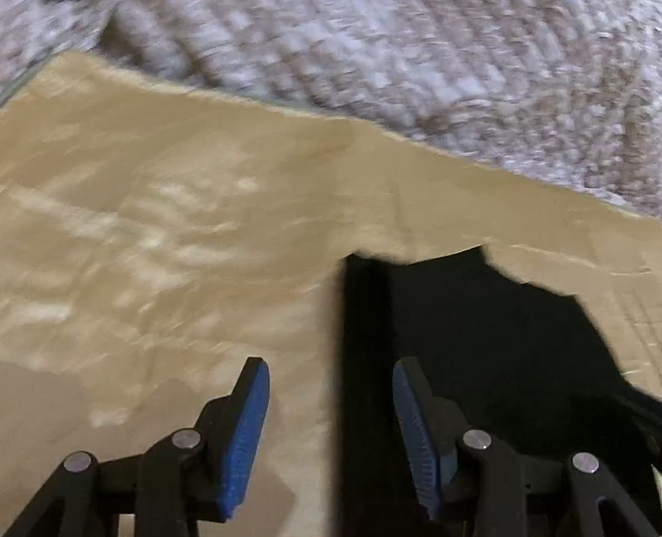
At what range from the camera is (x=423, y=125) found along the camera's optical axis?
46.3 centimetres

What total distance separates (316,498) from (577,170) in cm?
64.3

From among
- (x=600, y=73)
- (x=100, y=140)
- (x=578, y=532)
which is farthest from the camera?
(x=600, y=73)

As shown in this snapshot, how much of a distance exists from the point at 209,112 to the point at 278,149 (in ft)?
0.29

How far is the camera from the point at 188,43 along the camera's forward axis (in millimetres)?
371

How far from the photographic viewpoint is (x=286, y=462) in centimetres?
15.4

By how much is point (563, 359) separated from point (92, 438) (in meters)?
0.27

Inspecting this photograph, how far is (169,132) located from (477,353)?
307mm

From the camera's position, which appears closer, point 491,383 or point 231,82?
point 491,383

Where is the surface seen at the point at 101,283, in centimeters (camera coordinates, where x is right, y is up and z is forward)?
(-13.5, -0.9, 19.3)

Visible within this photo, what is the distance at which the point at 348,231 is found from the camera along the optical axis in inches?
11.06

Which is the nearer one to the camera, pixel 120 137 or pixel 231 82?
pixel 120 137

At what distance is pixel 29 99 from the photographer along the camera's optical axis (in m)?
0.25

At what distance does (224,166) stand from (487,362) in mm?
254

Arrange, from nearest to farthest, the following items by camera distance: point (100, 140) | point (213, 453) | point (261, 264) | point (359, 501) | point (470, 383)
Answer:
point (213, 453)
point (359, 501)
point (470, 383)
point (261, 264)
point (100, 140)

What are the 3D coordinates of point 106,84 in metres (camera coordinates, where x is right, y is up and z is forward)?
(-0.241, 0.199, 0.318)

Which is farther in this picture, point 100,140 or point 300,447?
point 100,140

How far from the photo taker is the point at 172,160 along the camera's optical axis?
283mm

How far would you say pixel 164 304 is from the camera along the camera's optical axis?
20.2cm

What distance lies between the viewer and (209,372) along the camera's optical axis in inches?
7.03

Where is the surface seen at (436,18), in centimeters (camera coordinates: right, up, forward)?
(13.6, 32.1, 39.1)

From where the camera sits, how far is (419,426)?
3.26 inches

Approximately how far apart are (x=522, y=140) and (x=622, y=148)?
216mm
